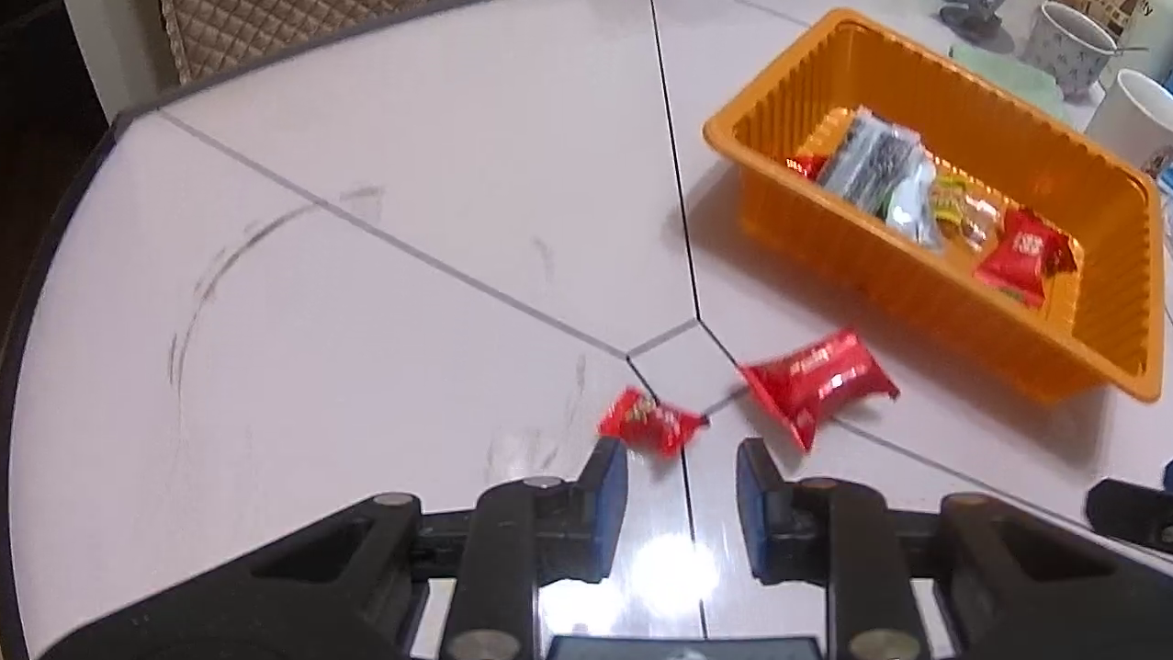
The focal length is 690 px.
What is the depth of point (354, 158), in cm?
37.9
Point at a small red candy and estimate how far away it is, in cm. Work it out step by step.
Pixel: (804, 386)
Opposite edges: (768, 412), (868, 351)
Size in the image = √((868 − 768)² + (412 − 351)²) = 117 px
Real size ≈ 5.4 cm
Distance = focal length × real size ÷ size in the image = 690 × 5.4 ÷ 117 = 31.8 cm
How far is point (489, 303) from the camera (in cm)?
33.4
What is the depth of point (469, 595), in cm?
6.9
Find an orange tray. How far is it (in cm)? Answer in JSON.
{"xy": [1099, 324], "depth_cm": 36.5}
